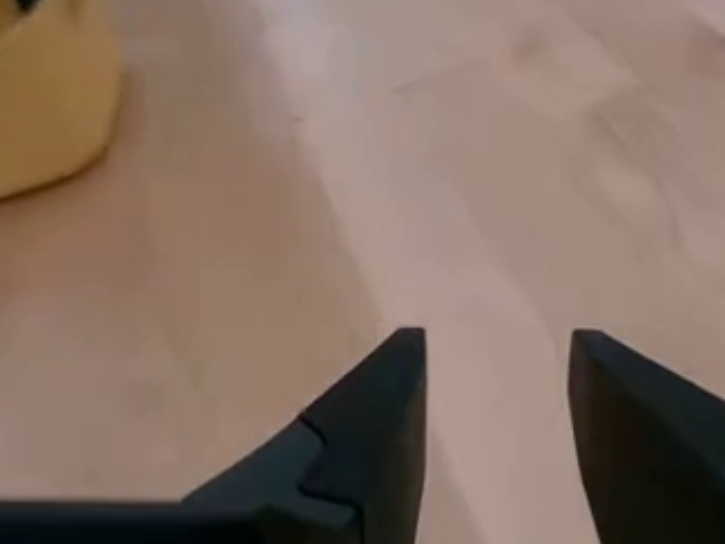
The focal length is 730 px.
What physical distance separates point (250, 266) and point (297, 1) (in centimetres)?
20.4

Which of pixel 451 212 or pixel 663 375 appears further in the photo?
pixel 451 212

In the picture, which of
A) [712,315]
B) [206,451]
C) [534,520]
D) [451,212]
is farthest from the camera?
[451,212]

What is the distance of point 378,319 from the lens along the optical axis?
253 mm

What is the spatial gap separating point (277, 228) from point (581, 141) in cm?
12.8

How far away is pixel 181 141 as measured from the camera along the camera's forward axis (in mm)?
357

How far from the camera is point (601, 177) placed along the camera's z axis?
0.266m

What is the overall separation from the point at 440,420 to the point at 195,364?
94mm

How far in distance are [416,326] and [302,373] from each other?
0.135ft

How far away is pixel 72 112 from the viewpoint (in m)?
0.343

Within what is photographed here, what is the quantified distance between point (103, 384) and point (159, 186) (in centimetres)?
10.4

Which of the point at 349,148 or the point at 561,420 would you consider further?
the point at 349,148

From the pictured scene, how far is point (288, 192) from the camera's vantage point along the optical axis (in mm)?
310

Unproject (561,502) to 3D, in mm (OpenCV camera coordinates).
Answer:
(54, 63, 196)

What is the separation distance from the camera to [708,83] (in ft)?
0.924

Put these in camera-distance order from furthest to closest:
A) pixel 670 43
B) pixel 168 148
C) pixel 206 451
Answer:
pixel 168 148, pixel 670 43, pixel 206 451

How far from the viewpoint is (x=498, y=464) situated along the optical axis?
8.18 inches

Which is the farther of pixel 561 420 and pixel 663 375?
pixel 561 420

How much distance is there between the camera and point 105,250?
319mm

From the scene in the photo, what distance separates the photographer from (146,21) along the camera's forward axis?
450mm

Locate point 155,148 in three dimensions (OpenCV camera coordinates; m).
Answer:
(-0.100, -0.061, 0.359)

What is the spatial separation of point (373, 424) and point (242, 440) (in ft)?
0.569

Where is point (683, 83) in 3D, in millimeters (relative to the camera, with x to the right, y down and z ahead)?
(134, -79, 286)
